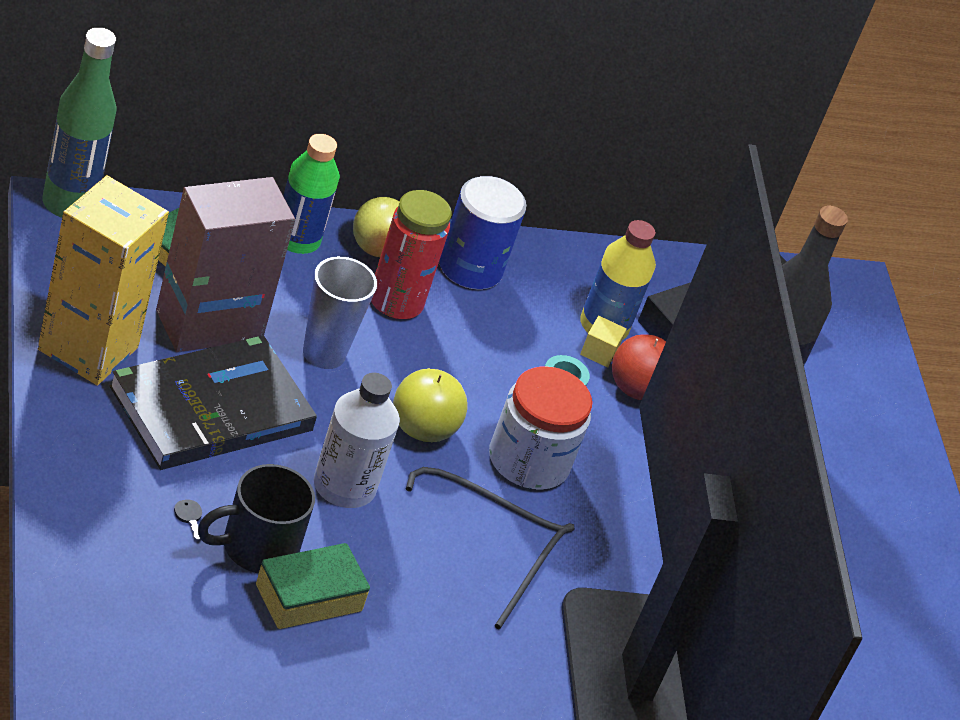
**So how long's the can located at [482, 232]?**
0.12 m

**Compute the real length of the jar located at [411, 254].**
0.15 m

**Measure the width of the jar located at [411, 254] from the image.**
0.06 m

